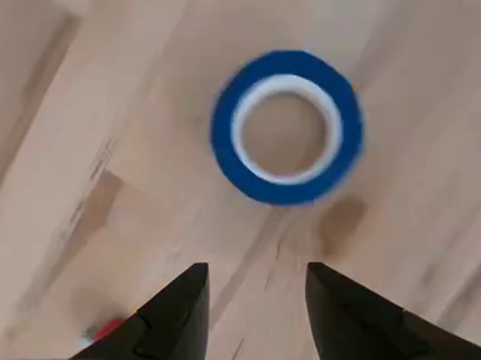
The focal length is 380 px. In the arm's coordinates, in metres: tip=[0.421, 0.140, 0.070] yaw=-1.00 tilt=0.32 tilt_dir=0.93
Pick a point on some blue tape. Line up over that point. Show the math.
Blue tape: pixel (298, 64)
Spot straight below the gripper: (267, 242)
Gap right in the image: about 0.013 m
Gap up in the image: about 0.078 m
Image right, in the arm's axes = (cos(yaw), sin(yaw)) = (cos(-1.00), sin(-1.00)) = (0.540, -0.841)
Image up, in the arm's axes = (-sin(yaw), cos(yaw)) = (0.841, 0.540)
Move = gap right * image right + gap up * image up = 0.013 * (0.540, -0.841) + 0.078 * (0.841, 0.540) = (0.073, 0.031) m
Goal = tip + move = (0.421, 0.140) + (0.073, 0.031) = (0.494, 0.171) m
Length of the move = sqrt(0.073^2 + 0.031^2) = 0.079 m
Lined up before moving (within 0.02 m)? 0.079 >= 0.02, so no
